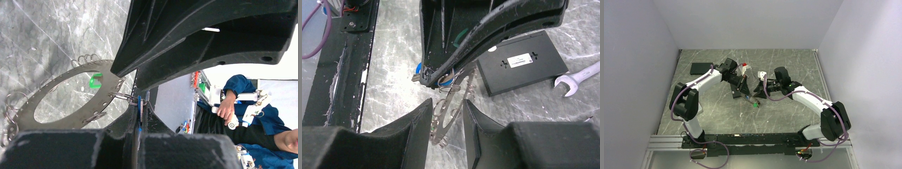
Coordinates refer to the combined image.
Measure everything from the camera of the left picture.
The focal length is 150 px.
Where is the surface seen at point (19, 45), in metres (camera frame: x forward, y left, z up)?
(0.195, 0.168, 0.052)

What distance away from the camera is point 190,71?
136 mm

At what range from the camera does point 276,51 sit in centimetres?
10.2

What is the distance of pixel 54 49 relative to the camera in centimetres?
23.2

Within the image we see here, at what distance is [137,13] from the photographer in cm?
12.2

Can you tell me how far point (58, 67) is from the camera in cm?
23.6

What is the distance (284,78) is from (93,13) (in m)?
2.716

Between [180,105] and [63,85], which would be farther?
[180,105]

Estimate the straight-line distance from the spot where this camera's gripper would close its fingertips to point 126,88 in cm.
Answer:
22.9

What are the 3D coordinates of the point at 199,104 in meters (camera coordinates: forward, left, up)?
(1.073, -0.362, -0.136)

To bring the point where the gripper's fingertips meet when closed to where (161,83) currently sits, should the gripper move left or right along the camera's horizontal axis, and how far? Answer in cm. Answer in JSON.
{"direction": "right", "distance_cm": 1.8}

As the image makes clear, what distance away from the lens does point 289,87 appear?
2.091m

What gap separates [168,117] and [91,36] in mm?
390

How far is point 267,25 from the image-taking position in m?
0.101

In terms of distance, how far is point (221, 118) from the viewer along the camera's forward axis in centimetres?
107.0

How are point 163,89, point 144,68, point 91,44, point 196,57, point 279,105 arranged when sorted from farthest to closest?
point 279,105, point 163,89, point 91,44, point 144,68, point 196,57

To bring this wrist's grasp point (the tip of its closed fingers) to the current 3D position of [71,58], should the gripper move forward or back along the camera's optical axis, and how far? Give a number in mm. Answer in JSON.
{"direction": "forward", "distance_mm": 104}

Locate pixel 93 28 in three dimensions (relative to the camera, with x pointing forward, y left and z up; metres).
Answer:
(0.288, 0.105, 0.108)

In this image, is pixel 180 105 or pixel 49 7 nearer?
pixel 49 7

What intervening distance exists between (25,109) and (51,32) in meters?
0.115

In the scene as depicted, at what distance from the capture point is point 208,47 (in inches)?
4.86

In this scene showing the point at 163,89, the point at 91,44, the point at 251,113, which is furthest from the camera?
the point at 251,113

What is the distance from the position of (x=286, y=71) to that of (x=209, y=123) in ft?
5.504

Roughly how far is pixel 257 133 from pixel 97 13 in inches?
42.19

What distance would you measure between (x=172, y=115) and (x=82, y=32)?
44.1 cm

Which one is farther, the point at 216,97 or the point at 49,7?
the point at 216,97

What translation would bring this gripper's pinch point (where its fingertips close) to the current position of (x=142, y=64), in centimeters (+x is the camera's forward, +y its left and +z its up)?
(-3.2, -0.2, 3.4)
